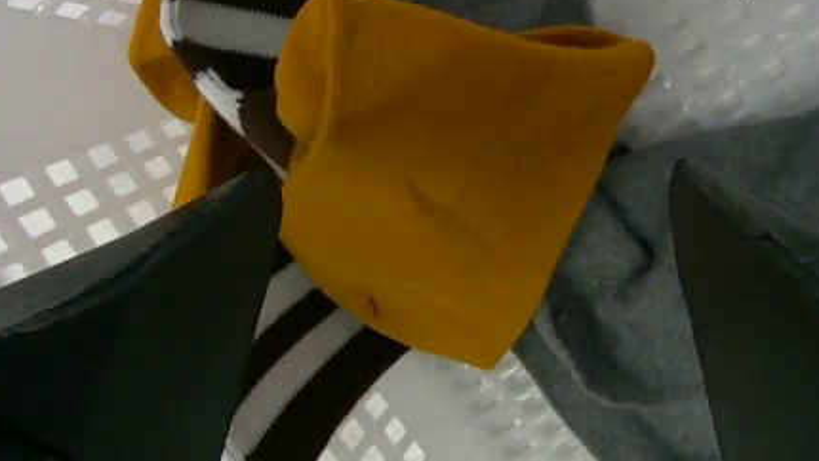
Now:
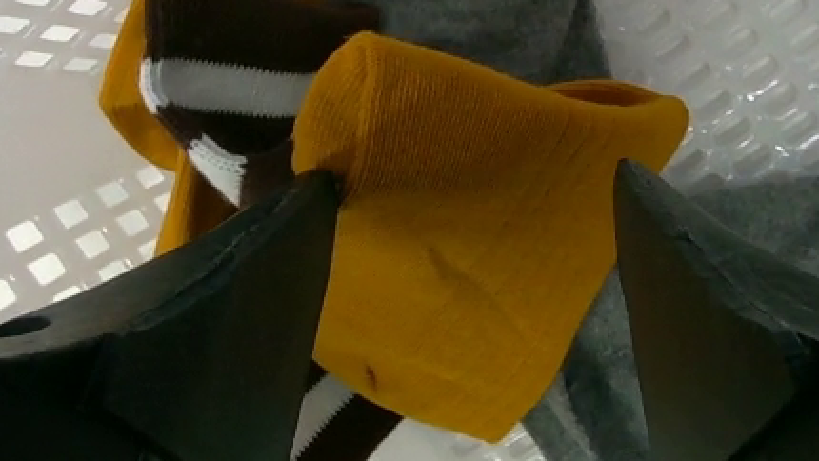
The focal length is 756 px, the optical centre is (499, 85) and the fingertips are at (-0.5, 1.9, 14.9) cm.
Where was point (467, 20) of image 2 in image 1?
out of view
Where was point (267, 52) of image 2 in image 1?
out of view
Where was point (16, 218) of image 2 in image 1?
[54, 156]
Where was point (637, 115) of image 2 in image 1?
[600, 56]
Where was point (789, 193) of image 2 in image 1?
[760, 133]
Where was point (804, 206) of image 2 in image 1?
[774, 144]
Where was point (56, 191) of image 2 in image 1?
[90, 134]
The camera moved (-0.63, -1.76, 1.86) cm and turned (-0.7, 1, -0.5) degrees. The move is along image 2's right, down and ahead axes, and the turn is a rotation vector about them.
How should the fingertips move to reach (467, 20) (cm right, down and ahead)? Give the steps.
Match in image 1: out of view, so can't triangulate
Depth by eye ≈ 20.1 cm
Right of the camera = (x - centre x) × depth / focal length = (467 - 499) × 20.1 / 756 = -0.9 cm
Down from the camera = (y - centre y) × depth / focal length = (20 - 85) × 20.1 / 756 = -1.7 cm
Offset = (right, down, depth) - fingertips = (-0.9, -1.7, 20.1) - (-0.5, 1.9, 14.9) = (-0.4, -3.6, 5.2) cm
If I closed now, would that point be between the fingertips? no
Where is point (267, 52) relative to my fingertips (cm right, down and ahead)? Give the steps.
Match in image 1: out of view, so can't triangulate
Depth by eye ≈ 16.5 cm
Right of the camera = (x - centre x) × depth / focal length = (267 - 499) × 16.5 / 756 = -5.1 cm
Down from the camera = (y - centre y) × depth / focal length = (52 - 85) × 16.5 / 756 = -0.7 cm
Offset = (right, down, depth) - fingertips = (-5.1, -0.7, 16.5) - (-0.5, 1.9, 14.9) = (-4.6, -2.6, 1.6) cm
If I closed now, would that point be between the fingertips? no
